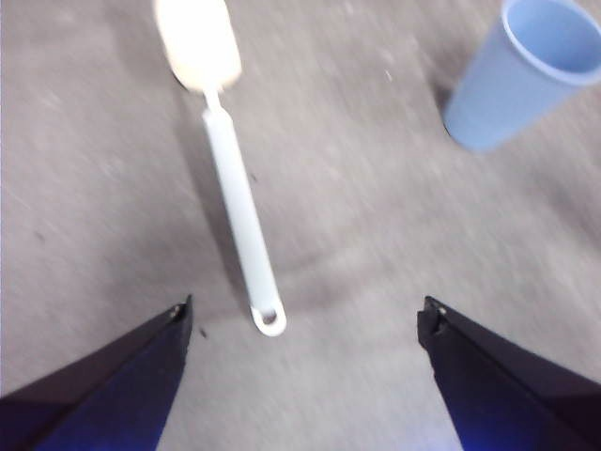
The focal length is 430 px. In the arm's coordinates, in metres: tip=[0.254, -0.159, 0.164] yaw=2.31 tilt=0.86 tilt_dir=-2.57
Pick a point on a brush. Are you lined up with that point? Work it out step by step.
Brush: pixel (236, 179)
Spot straight below the gripper: (261, 382)
Gap right in the image ≈ -0.026 m
Gap up in the image ≈ 0.128 m
Image right, in the arm's axes = (cos(yaw), sin(yaw)) = (cos(2.31), sin(2.31)) = (-0.674, 0.739)
Image up, in the arm's axes = (-sin(yaw), cos(yaw)) = (-0.739, -0.674)
Move = gap right * image right + gap up * image up = -0.026 * (-0.674, 0.739) + 0.128 * (-0.739, -0.674) = (-0.077, -0.105) m
Goal = tip + move = (0.254, -0.159) + (-0.077, -0.105) = (0.177, -0.264) m
Distance to move = sqrt((-0.077)^2 + (-0.105)^2) = 0.130 m
Lined up (within 0.02 m)? 0.130 >= 0.02, so no
